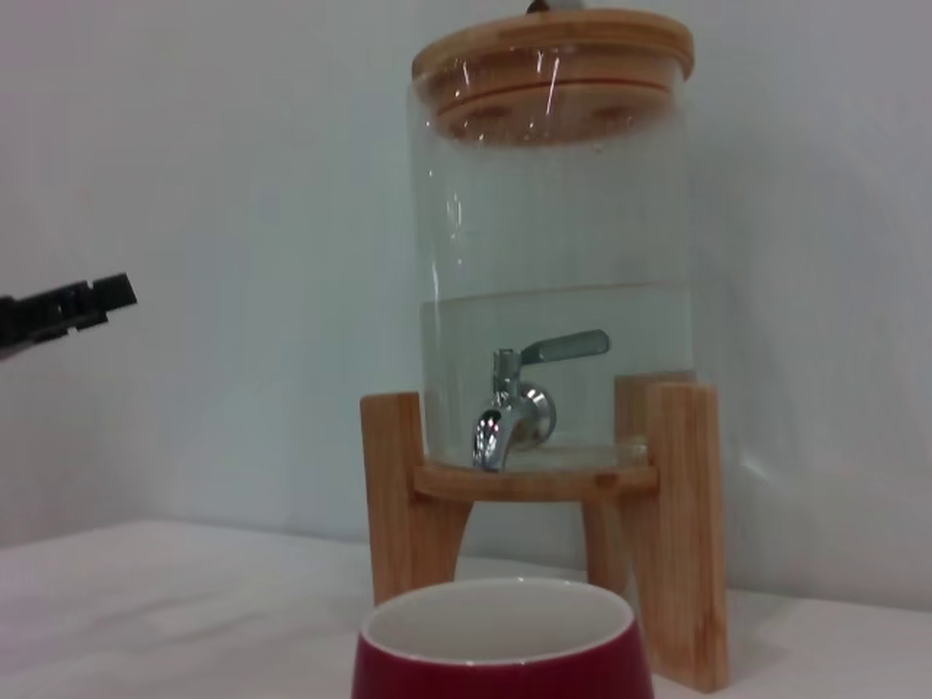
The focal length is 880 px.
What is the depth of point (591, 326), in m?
0.433
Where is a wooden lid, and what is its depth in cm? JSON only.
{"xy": [552, 66], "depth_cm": 42.3}
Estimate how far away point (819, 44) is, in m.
0.528
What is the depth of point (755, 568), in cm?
56.5
